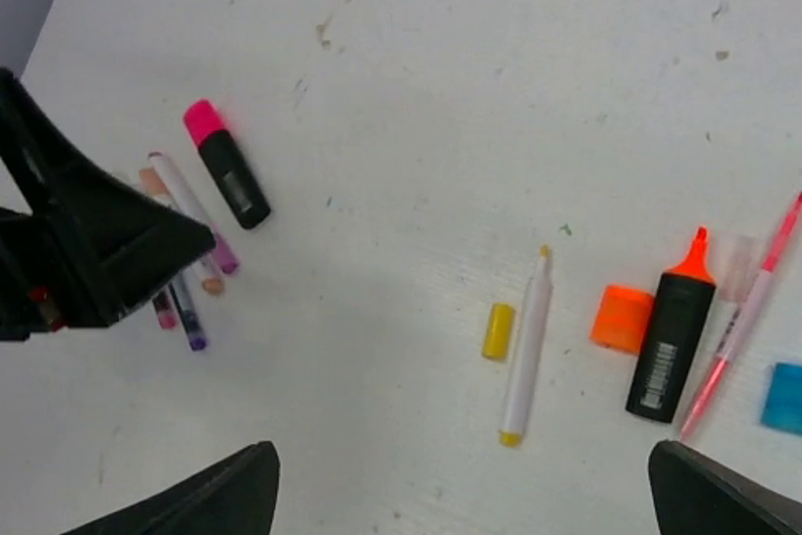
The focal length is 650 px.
direction to move the yellow cap at (500, 321) to reach the blue cap at (797, 395), left or right: right
Toward the blue cap at (797, 395), the white pen at (538, 293) must move in the image in this vertical direction: down.
To come in line with the gripper, the thin pink pen at (743, 321) has to travel across the image to the left.
Relative to the white pen at (538, 293), the blue cap at (797, 395) is on the right in the image.
